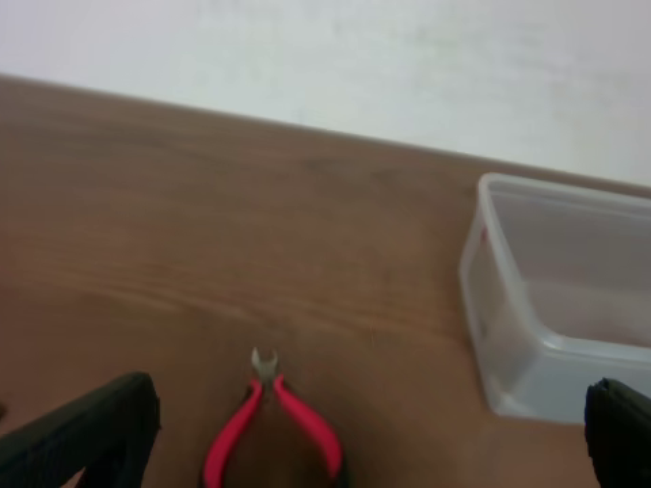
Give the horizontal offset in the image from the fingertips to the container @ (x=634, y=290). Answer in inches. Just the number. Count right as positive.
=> 10.6
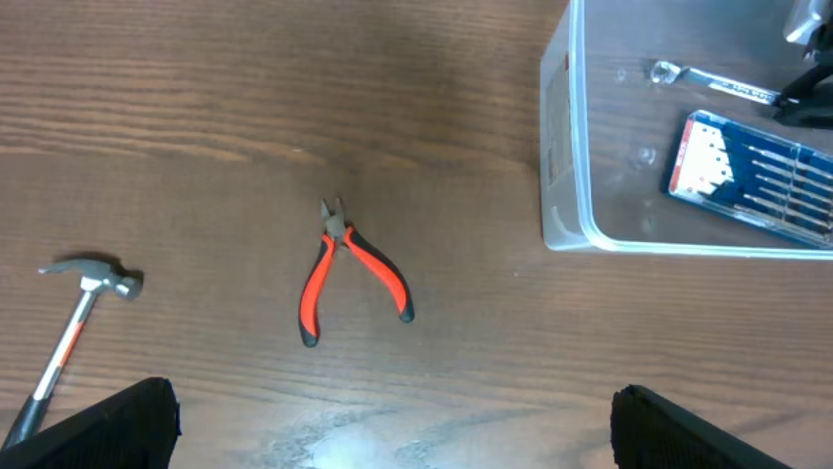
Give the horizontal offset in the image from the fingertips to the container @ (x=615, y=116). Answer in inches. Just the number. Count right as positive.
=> 7.0
